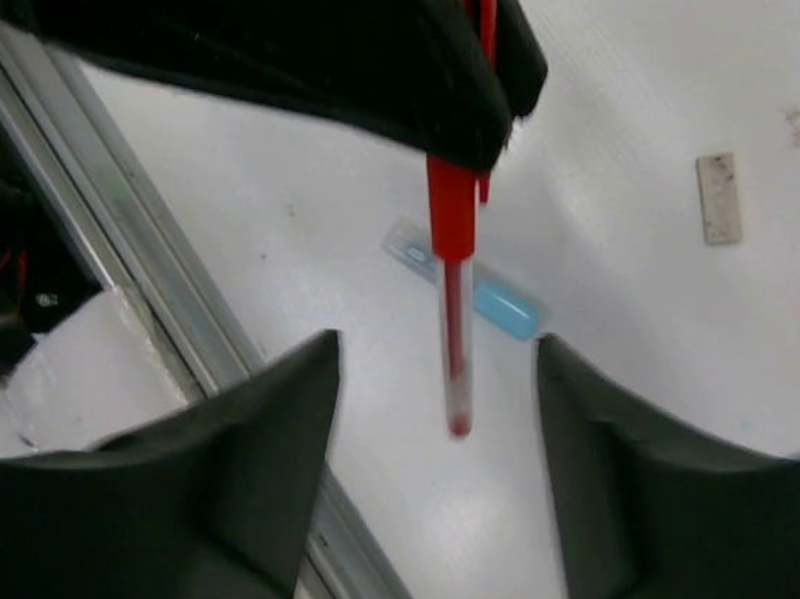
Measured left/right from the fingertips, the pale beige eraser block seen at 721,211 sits 166 millimetres to the right.
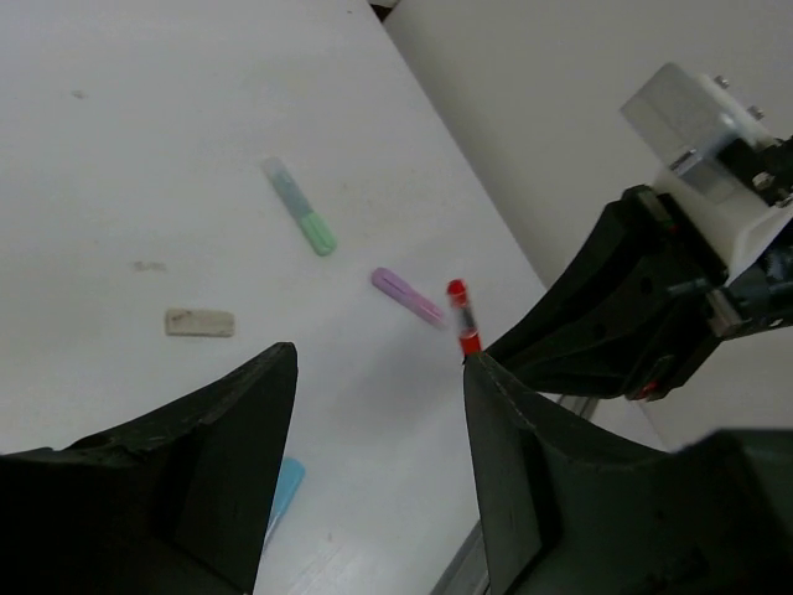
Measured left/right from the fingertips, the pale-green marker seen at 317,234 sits 80 millimetres to the left.
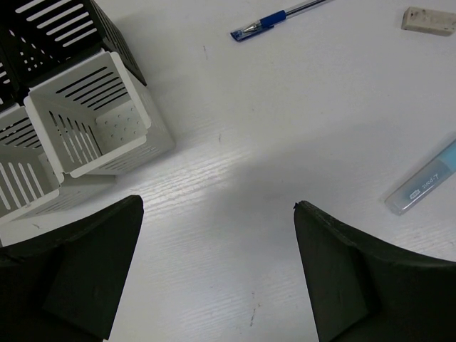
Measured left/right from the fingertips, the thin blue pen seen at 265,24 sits 46 millimetres to the right.
